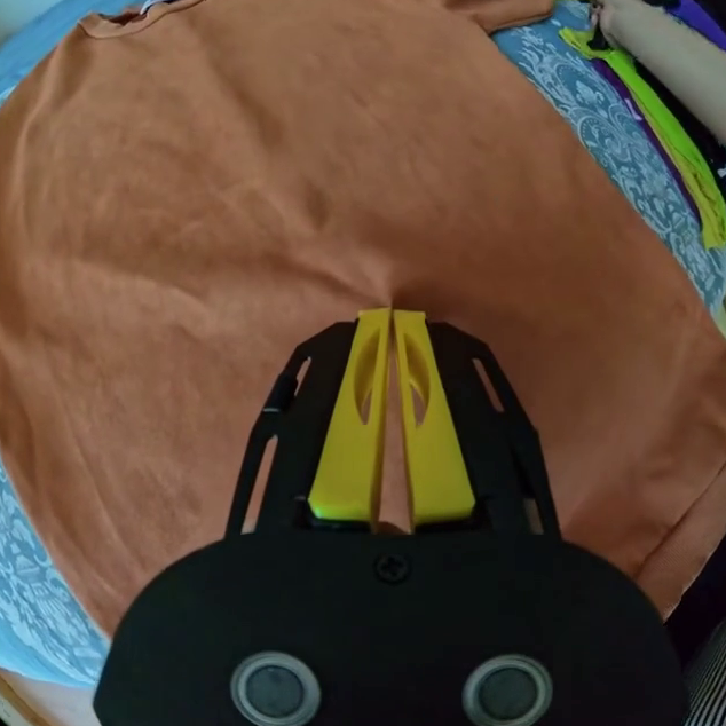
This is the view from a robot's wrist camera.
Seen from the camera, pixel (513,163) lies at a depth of 24 centimeters.
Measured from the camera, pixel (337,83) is 22 centimeters away.
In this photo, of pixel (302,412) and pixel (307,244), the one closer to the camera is pixel (302,412).
